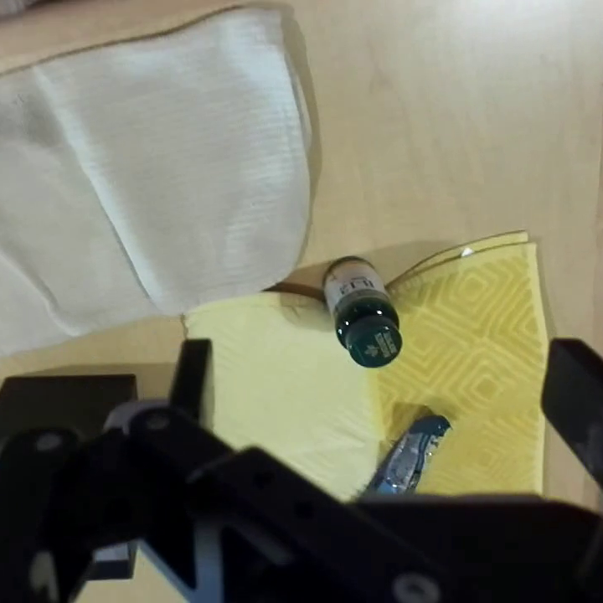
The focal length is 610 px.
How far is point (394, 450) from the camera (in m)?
0.63
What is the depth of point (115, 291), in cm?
52.6
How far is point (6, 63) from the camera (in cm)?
43.9
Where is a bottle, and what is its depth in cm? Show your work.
Location: (358, 300)
Opposite edges: (335, 324), (389, 300)
Span in pixels = √((389 - 335)² + (324 - 300)²) = 59 px
Real span ≈ 4.5 cm
Distance = focal length · real span / span in pixels = 610 · 4.5 / 59 = 46.5 cm
